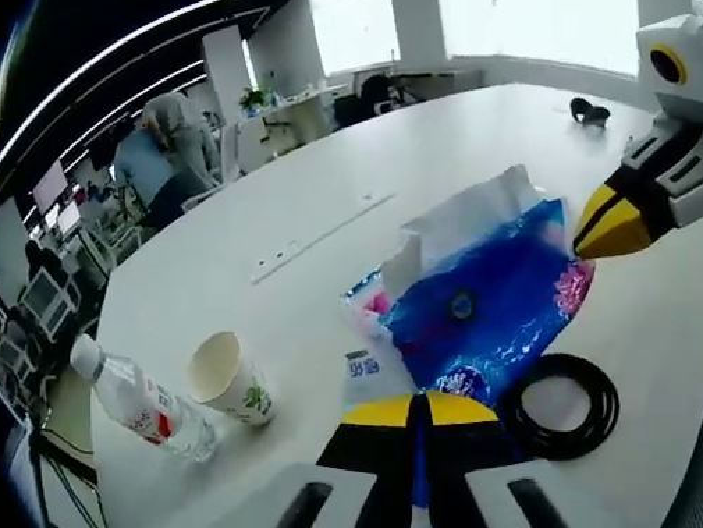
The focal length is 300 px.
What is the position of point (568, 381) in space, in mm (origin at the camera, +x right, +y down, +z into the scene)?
(190, 108, 197)

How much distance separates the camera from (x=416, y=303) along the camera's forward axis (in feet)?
0.43

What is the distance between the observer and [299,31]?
3.66 metres

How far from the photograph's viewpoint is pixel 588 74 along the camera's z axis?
121.9 cm

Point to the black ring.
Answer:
(558, 406)

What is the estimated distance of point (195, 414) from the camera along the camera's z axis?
25.0 cm

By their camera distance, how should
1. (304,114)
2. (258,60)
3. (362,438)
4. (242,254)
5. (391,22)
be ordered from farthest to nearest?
1. (258,60)
2. (304,114)
3. (391,22)
4. (242,254)
5. (362,438)

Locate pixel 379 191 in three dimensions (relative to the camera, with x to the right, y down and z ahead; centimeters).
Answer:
(5.1, -14.0, 55.8)

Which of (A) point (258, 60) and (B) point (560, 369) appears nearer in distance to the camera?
(B) point (560, 369)

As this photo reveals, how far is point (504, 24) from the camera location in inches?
60.80

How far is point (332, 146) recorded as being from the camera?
89.5cm

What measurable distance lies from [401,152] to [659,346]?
67.6cm

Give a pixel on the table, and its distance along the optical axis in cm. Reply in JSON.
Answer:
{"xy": [354, 163], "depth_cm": 71.9}

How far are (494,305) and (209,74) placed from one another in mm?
5980

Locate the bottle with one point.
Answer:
(138, 399)

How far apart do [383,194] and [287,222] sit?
0.19 meters

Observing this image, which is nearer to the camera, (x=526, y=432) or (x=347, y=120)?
(x=526, y=432)

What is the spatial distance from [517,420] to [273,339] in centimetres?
28.1

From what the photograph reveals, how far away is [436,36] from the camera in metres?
2.08

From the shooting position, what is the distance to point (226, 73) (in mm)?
4262
